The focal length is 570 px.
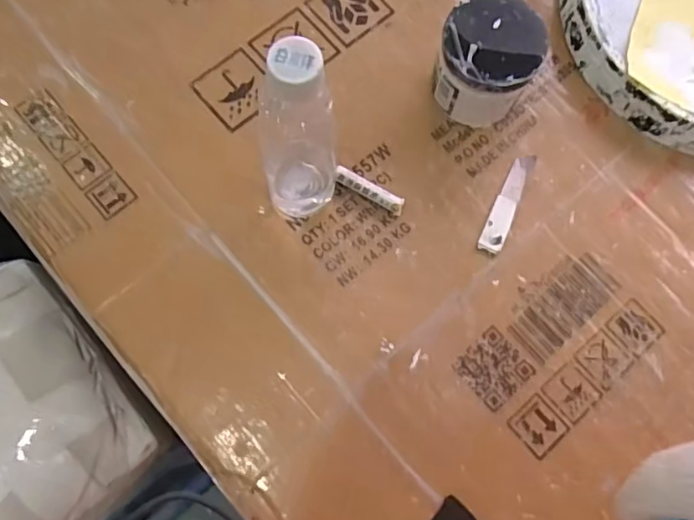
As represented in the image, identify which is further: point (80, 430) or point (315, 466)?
point (80, 430)

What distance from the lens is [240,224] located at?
18.74 inches

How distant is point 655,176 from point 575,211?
8.0cm

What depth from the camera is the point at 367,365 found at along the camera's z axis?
45.2 centimetres

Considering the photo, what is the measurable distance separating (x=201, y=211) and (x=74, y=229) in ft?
0.34

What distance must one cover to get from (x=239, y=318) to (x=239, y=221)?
0.266 feet

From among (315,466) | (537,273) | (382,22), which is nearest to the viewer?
(315,466)

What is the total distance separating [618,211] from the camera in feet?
1.62

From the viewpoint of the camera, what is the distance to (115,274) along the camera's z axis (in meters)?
0.46

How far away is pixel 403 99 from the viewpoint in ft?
1.67

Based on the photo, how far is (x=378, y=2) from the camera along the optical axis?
1.732ft

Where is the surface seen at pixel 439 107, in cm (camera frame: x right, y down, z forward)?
(8.2, -13.5, 50.6)

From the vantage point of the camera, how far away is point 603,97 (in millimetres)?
510

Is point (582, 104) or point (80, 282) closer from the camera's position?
point (80, 282)

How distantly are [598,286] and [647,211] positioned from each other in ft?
0.27

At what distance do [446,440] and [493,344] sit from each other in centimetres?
8.5

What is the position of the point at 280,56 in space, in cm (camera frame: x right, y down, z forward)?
(-3.6, -11.1, 31.3)

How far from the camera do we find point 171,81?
498mm

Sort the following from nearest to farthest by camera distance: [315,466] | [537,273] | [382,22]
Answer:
[315,466]
[537,273]
[382,22]

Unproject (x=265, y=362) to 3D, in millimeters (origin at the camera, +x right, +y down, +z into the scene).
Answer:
(-64, 80, 448)

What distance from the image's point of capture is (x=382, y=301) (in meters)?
0.47

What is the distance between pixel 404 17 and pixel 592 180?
224 mm
